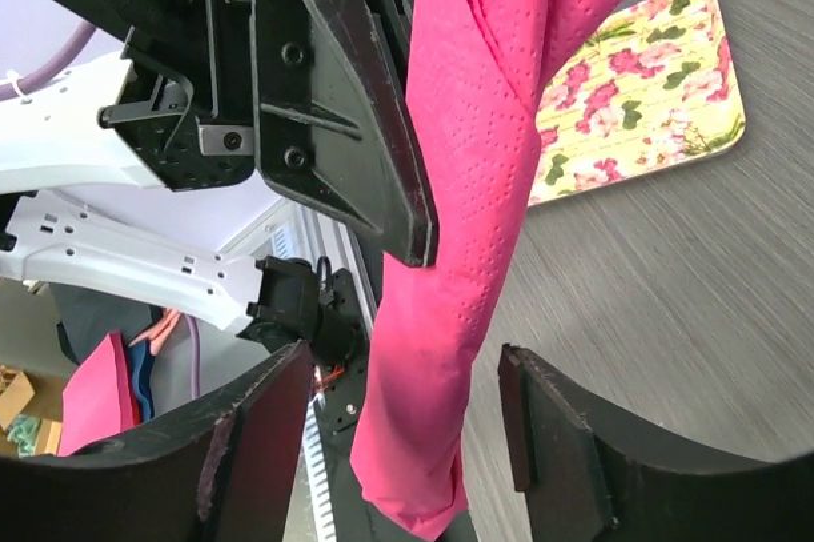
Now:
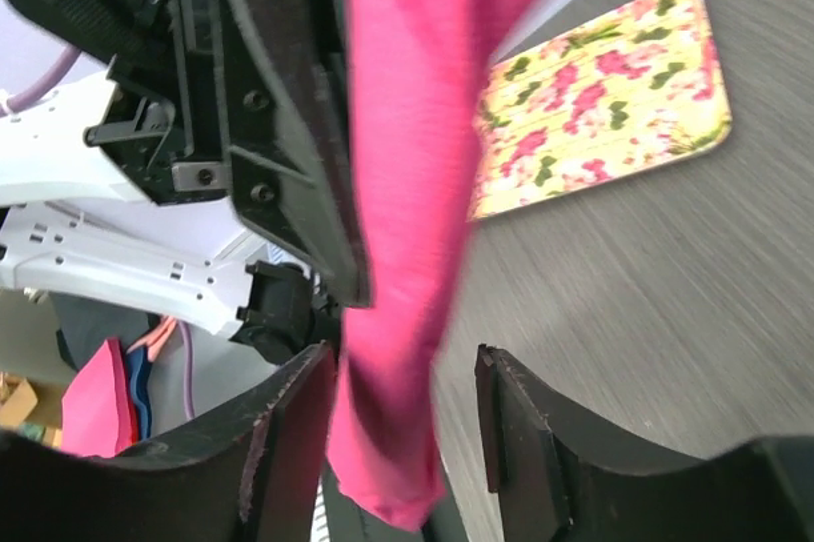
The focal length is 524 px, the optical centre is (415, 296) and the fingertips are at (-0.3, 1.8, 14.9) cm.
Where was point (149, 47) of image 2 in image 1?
[169, 19]
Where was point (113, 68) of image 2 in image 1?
[130, 43]
